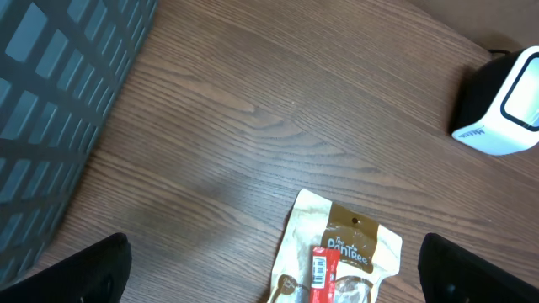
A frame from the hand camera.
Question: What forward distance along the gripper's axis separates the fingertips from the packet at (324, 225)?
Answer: 182mm.

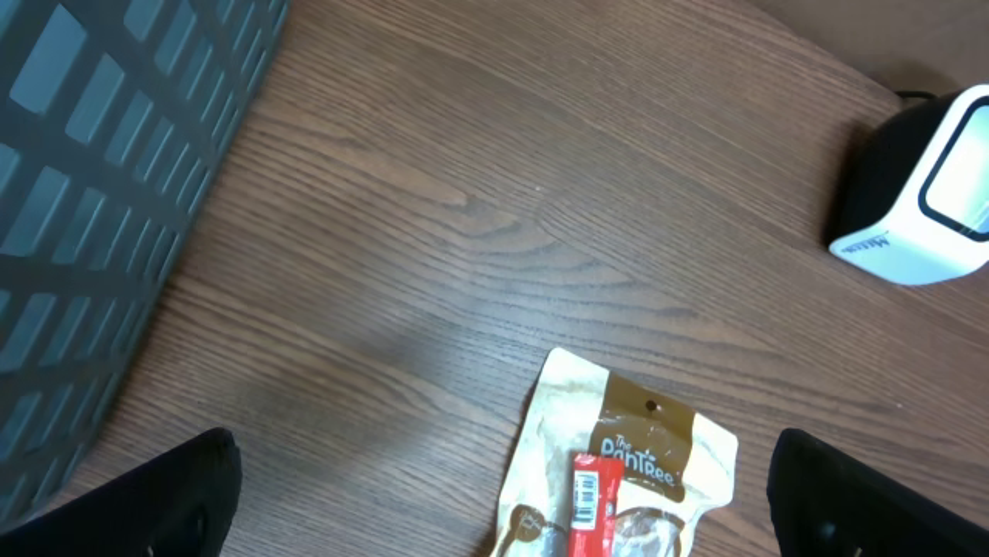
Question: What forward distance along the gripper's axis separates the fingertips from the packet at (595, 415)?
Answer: 182mm.

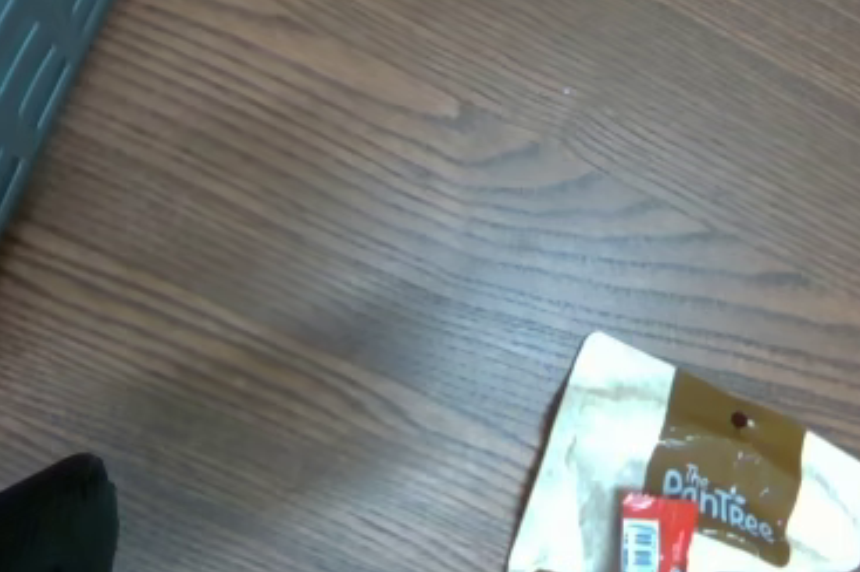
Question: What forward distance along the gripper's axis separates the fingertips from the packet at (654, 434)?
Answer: 182mm.

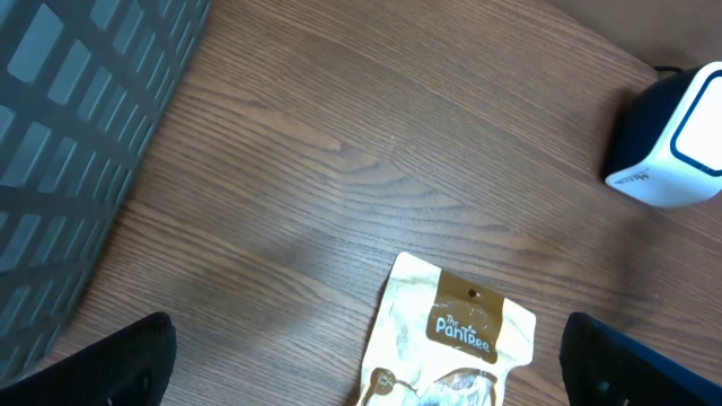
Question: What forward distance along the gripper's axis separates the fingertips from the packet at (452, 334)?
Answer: 164mm.

